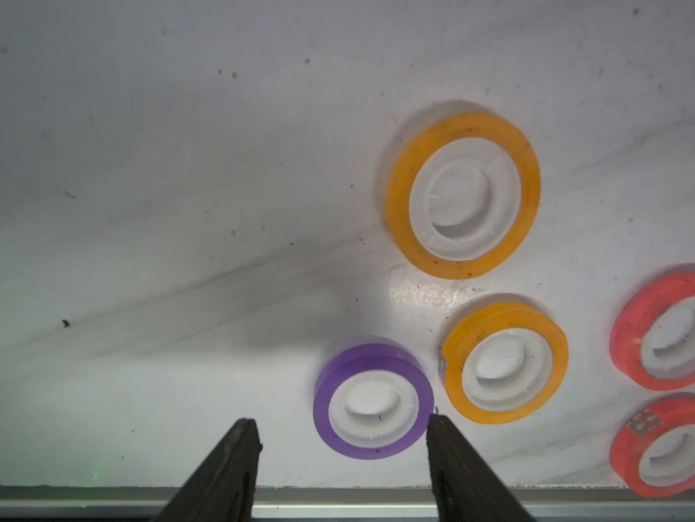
In a horizontally flipped copy of this image, which side of the purple tape roll at 376,359 would the orange-yellow tape roll at 503,316 be on, left or right?

left

Does moving the orange tape roll at 491,394 a short way to the left in the image take it farther from the purple tape roll at 376,359?

no

If I flick the orange tape roll at 491,394 sideways toward whichever left-or-right border of the image is farthest, does it go left or right?

left

Suppose someone pokes the orange-yellow tape roll at 503,316 so it slides left in the picture; does it go toward the centre or away from the centre of the frame?

toward the centre

